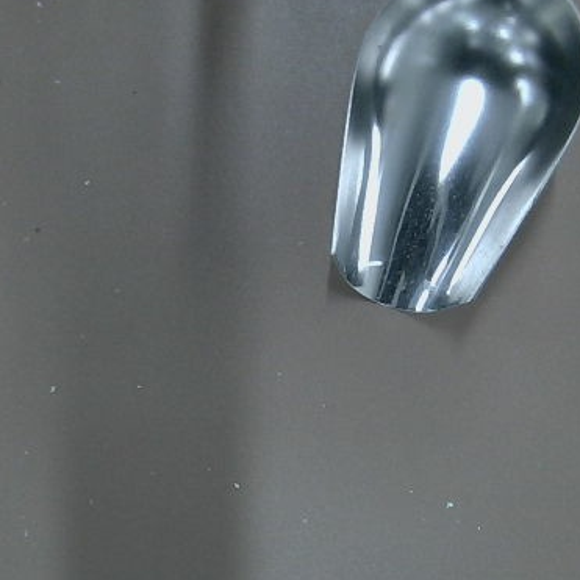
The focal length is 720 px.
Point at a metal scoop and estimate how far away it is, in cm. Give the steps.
Position in the image: (472, 82)
Edges: (345, 131), (555, 164)
Size in pixels = √((555 − 345)² + (164 − 131)²) = 213 px
Real size ≈ 9.1 cm
Depth = focal length × real size ÷ size in pixels = 720 × 9.1 ÷ 213 = 30.8 cm
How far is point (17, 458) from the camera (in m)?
0.361
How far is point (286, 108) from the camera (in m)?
0.349
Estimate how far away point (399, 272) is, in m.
0.331
